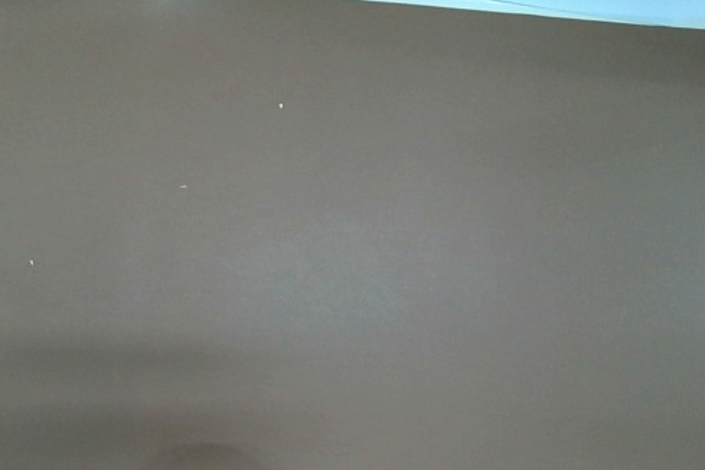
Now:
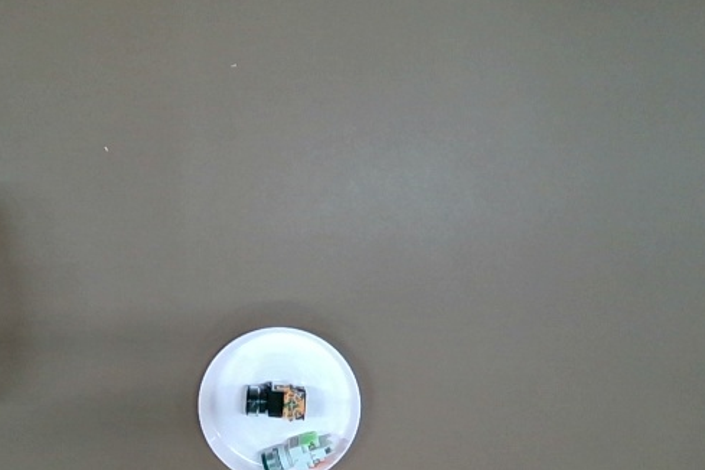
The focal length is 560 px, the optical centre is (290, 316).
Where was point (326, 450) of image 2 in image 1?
out of view
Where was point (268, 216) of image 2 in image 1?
[208, 350]
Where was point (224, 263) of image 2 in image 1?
[153, 398]
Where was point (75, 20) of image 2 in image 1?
[11, 122]
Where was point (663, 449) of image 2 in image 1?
out of view
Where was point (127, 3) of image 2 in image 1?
[71, 110]
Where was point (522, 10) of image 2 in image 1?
[486, 160]
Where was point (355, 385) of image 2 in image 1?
out of view
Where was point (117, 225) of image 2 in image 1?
[34, 348]
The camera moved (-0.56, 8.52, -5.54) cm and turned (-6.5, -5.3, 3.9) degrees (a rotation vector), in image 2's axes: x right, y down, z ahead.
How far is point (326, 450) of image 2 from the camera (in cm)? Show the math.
Same point in image 1: out of view, so can't triangulate
Depth ≈ 63.3 cm
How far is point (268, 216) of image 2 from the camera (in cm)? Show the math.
Same point in image 1: (208, 350)
Lens distortion: small
With the camera's turn undone = (208, 350) rotated by (6.5, 5.3, -3.9) degrees = (261, 290)
Parallax in y = 290 - 216 = 74 px
Pixels from centre = 290 - 316 = -26 px
Depth = (focal length · move down - pixels from centre · move ahead) / parallax = (560 · 8.52 - (-26) · (-5.54)) / 74 = (4771.2 - 144.04) / 74 = 4627.16 / 74 = 62.5 cm
